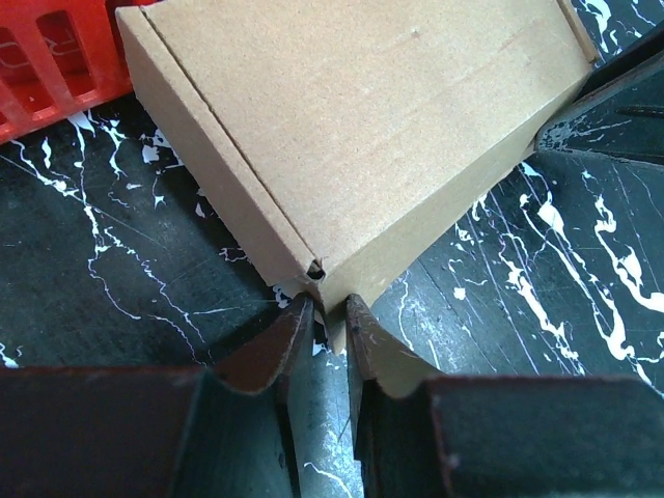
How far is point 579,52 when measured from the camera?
187mm

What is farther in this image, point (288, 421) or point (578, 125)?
point (578, 125)

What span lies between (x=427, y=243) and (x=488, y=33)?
9.1 cm

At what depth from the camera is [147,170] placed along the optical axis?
16.0 cm

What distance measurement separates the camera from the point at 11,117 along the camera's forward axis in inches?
4.97

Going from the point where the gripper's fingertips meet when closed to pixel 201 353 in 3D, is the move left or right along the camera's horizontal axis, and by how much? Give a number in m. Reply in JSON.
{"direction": "left", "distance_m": 0.047}

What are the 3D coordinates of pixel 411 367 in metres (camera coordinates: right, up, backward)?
(0.016, -0.023, -0.082)

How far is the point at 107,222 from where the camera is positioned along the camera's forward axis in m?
0.151

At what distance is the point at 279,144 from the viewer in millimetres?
125

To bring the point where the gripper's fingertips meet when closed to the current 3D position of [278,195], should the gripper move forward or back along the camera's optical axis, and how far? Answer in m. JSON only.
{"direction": "back", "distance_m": 0.028}

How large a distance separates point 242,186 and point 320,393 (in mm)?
88

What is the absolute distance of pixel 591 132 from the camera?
0.190 m

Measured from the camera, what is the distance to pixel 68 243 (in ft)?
0.475

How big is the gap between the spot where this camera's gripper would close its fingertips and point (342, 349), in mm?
28

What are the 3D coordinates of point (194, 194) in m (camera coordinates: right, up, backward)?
(-0.056, 0.024, -0.164)

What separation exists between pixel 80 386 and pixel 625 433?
4.4cm

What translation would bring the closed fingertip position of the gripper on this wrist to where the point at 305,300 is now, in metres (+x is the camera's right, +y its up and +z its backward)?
(-0.007, 0.004, 0.015)

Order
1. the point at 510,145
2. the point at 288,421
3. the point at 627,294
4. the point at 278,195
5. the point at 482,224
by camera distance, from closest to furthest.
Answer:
1. the point at 288,421
2. the point at 278,195
3. the point at 510,145
4. the point at 482,224
5. the point at 627,294

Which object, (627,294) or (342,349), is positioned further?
(627,294)

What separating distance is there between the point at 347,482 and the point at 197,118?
0.140 m

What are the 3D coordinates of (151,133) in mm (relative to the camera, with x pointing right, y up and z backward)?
(-74, 49, -165)

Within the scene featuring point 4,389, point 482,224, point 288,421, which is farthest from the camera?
point 482,224

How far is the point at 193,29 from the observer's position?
12.3 cm

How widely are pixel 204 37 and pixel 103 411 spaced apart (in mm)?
124

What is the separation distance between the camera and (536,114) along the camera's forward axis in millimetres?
173

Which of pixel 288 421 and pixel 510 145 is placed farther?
pixel 510 145

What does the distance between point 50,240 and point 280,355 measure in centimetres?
10.8
